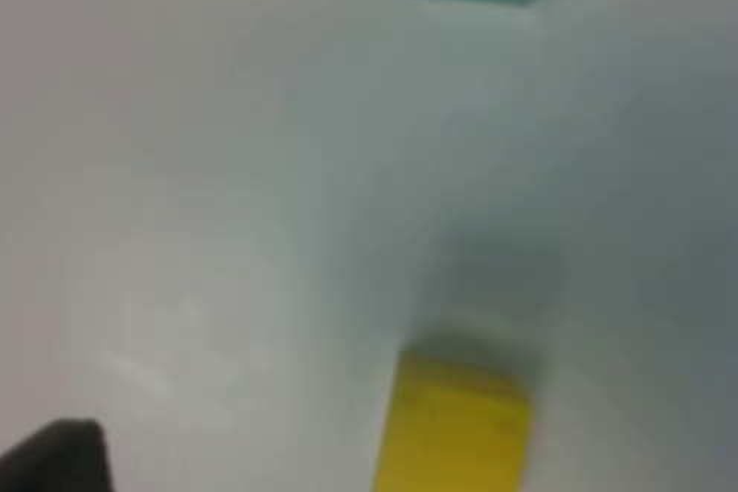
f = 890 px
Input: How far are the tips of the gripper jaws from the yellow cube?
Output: 0.126m
